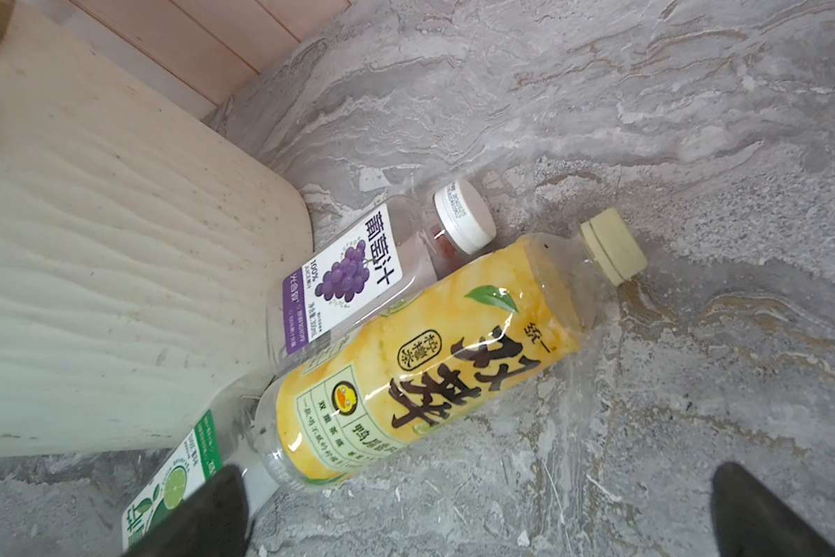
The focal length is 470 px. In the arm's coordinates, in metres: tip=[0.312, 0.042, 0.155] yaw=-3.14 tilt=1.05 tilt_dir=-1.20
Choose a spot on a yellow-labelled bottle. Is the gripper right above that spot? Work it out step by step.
Yellow-labelled bottle: at (507, 316)
Spot straight below the gripper: (643, 484)
Offset right in the picture ≈ -0.033 m
Offset up in the picture ≈ 0.059 m
Picture right, in the arm's axes = (cos(yaw), sin(yaw)) = (cos(-3.14), sin(-3.14)) = (-1.000, -0.002)
Picture up, in the arm's axes = (-sin(yaw), cos(yaw)) = (0.002, -1.000)
Move = offset right · picture right + offset up · picture up = -0.033 · (-1.000, -0.002) + 0.059 · (0.002, -1.000) = (0.033, -0.059) m
New position = tip + move = (0.312, 0.042) + (0.033, -0.059) = (0.345, -0.017) m
Length of the move = √(0.033² + (-0.059)²) = 0.068 m
Lined up (within 0.02 m)? 0.068 ≥ 0.02, so no
